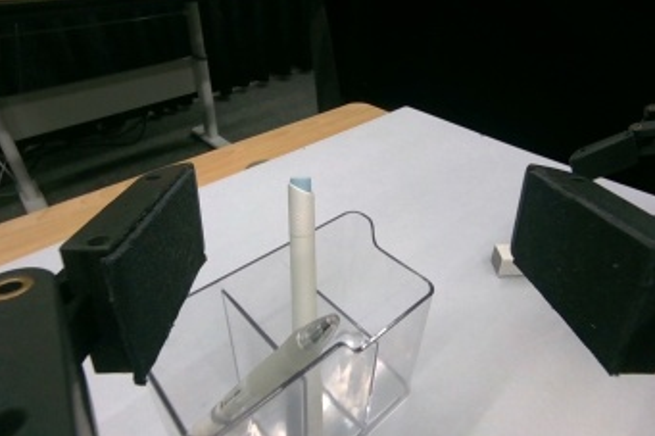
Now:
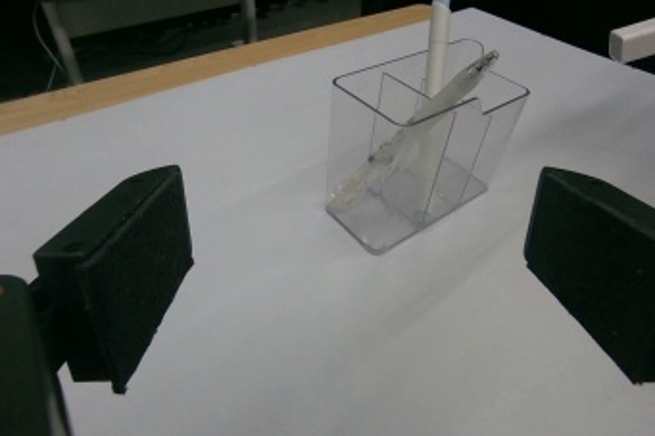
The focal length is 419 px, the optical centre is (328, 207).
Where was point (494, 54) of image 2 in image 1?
[332, 319]
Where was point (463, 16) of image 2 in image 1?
[396, 117]
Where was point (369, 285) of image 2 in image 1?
out of view
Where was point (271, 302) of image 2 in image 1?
out of view
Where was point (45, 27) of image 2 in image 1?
out of view
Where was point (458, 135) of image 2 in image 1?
[322, 392]
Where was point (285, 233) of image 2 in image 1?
out of view
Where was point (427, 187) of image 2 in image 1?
out of view
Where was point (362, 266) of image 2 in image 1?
out of view
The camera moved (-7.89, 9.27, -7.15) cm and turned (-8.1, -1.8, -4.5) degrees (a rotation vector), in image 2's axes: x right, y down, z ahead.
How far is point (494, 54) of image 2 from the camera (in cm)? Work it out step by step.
Same point in image 1: (332, 319)
Lens distortion: small
Corrected for the turn = (332, 319) rotated by (8.1, 1.8, 4.5) degrees = (339, 258)
Disparity in y = 258 - 54 = 204 px
Pixels from centre = 258 - 207 = 51 px
Depth = (focal length × move down - pixels from centre × move ahead) / disparity = (419 × 9.27 - 51 × (-7.15)) / 204 = (3884.13 - (-364.65)) / 204 = 4248.78 / 204 = 20.8 cm
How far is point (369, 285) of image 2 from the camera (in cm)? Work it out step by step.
Same point in image 1: out of view, so can't triangulate
Depth ≈ 26.4 cm
